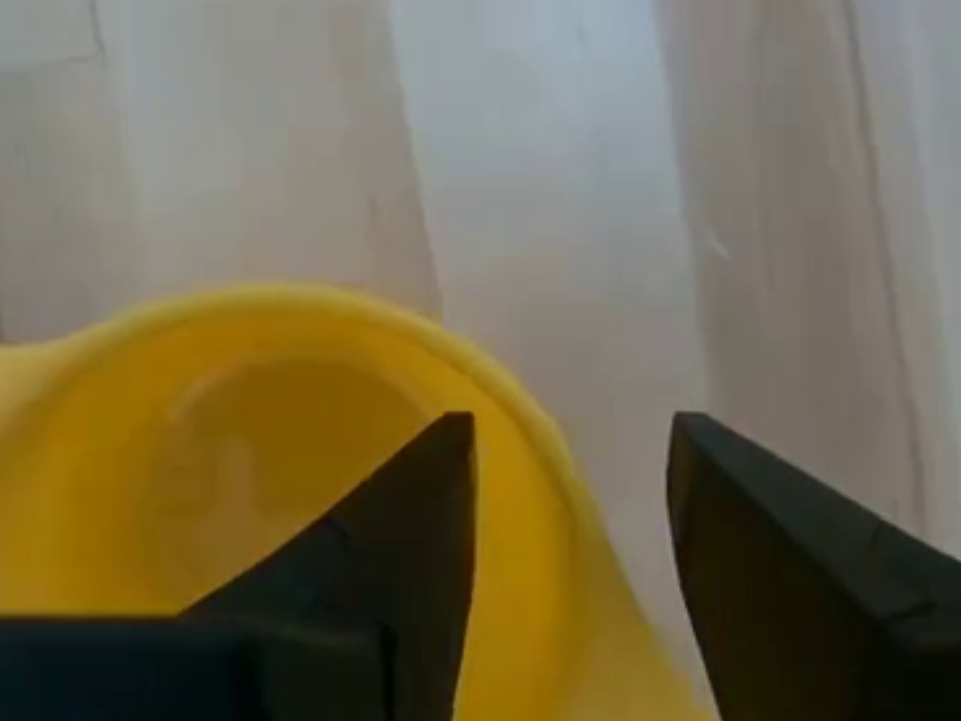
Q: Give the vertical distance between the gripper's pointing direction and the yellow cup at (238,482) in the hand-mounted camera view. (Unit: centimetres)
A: down: 1.3 centimeters
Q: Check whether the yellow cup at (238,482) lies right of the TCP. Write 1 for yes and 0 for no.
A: 0
